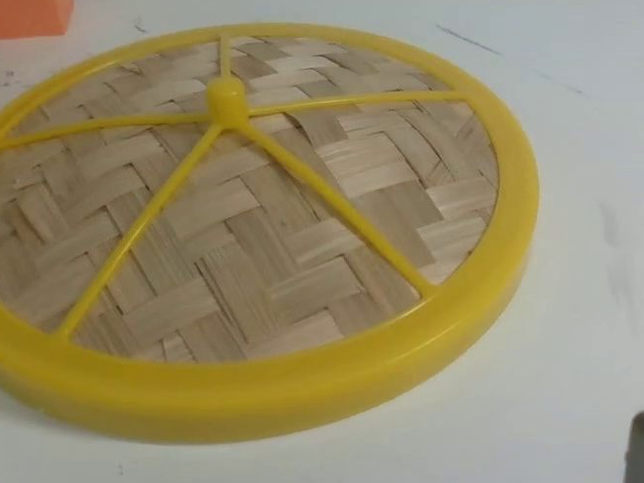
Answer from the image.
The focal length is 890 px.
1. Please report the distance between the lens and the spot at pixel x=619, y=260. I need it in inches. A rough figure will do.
12 in
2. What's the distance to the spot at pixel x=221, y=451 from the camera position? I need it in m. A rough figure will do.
0.26 m
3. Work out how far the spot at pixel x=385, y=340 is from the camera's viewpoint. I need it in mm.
261 mm
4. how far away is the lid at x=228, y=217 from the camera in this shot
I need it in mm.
288 mm
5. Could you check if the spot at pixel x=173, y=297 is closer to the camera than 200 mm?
no
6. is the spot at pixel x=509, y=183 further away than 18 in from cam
no
